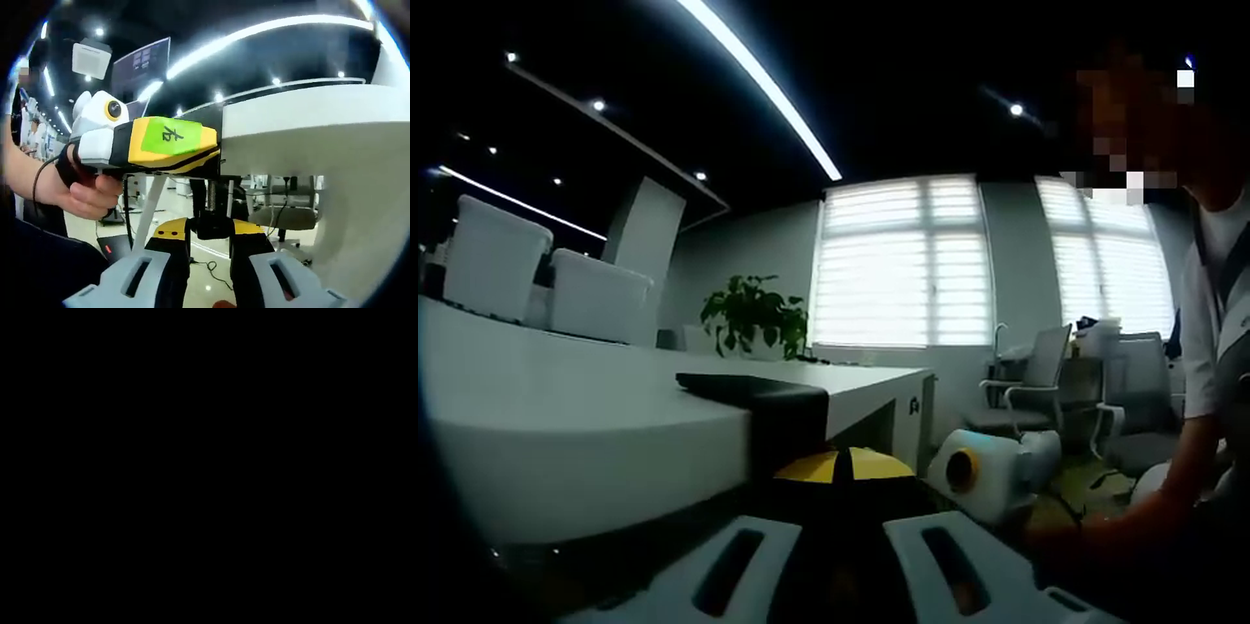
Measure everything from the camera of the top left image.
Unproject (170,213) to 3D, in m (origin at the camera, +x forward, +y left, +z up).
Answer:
(2.157, 0.718, -1.057)

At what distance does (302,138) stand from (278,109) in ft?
0.082

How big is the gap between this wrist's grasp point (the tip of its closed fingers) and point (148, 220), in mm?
616

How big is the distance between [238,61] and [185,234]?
3082 mm

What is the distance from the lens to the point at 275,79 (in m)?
2.533

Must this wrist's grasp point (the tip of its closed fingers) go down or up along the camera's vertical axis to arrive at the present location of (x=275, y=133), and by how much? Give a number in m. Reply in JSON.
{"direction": "up", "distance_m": 0.067}

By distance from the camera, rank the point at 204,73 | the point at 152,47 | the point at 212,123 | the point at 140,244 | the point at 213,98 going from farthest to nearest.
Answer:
1. the point at 213,98
2. the point at 204,73
3. the point at 152,47
4. the point at 140,244
5. the point at 212,123

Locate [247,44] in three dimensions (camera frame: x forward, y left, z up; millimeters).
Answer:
(1848, -681, 2070)

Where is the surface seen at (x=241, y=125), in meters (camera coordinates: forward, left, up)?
(0.084, -0.019, 0.019)

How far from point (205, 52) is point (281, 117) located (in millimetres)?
2416

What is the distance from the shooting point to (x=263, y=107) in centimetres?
7.6

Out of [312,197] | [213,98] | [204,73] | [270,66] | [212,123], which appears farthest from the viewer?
[213,98]

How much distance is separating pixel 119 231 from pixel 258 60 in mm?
3610

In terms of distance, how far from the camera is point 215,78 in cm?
290.8

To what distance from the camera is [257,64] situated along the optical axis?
2.327 m

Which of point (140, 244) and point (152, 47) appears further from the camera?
point (152, 47)

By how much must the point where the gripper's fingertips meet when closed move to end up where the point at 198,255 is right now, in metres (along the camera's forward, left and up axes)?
(0.828, 0.127, -0.840)

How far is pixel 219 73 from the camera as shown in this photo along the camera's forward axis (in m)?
2.780

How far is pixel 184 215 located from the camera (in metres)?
2.198

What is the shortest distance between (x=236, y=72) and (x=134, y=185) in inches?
122.32

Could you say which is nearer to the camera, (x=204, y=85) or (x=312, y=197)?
(x=312, y=197)

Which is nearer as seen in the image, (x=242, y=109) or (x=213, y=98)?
(x=242, y=109)

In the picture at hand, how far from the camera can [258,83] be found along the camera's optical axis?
2869mm

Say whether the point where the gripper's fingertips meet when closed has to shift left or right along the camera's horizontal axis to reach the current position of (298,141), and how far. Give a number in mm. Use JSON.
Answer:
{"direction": "right", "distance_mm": 49}

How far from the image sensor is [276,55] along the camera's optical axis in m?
1.942

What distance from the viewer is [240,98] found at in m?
3.442

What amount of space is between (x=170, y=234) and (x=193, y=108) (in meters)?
4.574
